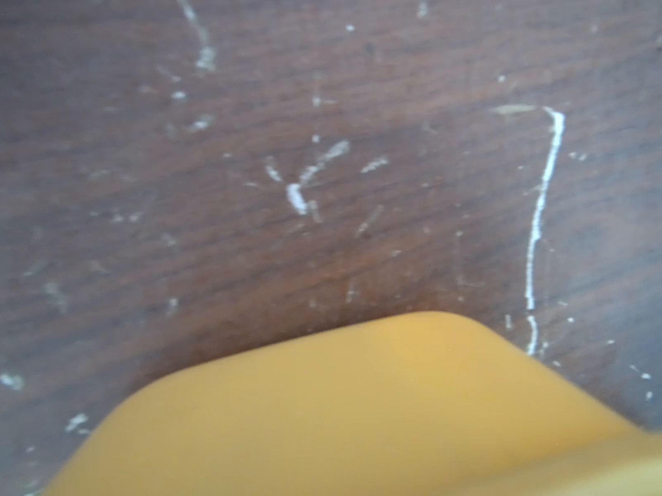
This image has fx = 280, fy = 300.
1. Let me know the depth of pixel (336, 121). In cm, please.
That's 7.9 centimetres.
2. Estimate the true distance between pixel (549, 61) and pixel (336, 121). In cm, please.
~6.9 centimetres
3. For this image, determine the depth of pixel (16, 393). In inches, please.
Pixel (16, 393) sits about 3.3 inches away.
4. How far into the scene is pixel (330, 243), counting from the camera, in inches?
3.4 inches, roughly.
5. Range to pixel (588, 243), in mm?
103 millimetres.
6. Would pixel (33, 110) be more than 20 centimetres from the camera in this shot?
Nope
